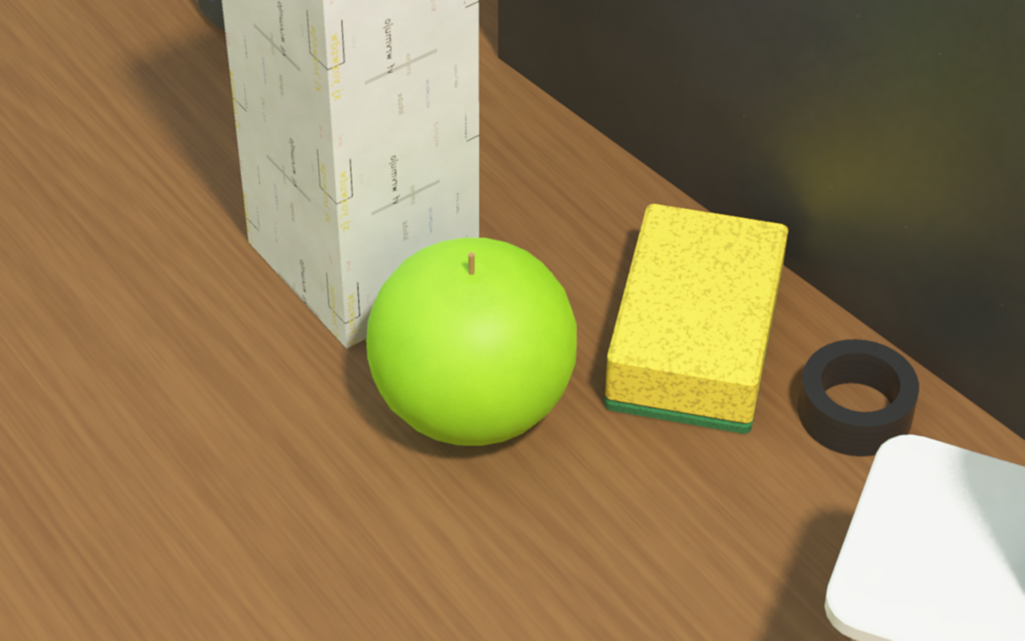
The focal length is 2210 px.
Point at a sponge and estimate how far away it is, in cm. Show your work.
Pixel: (696, 319)
Endpoints: (621, 302), (769, 332)
Size in the image = √((769 - 621)² + (332 - 302)²) = 151 px
Physical size ≈ 6.2 cm
Depth = focal length · physical size / size in the image = 2210 · 6.2 / 151 = 90.7 cm
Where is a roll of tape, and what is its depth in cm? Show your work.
Pixel: (863, 370)
Endpoints: (800, 385), (915, 410)
Size in the image = √((915 - 800)² + (410 - 385)²) = 118 px
Physical size ≈ 4.7 cm
Depth = focal length · physical size / size in the image = 2210 · 4.7 / 118 = 88.0 cm
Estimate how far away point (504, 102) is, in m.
1.04
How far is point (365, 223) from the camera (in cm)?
88.8
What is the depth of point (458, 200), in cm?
91.6
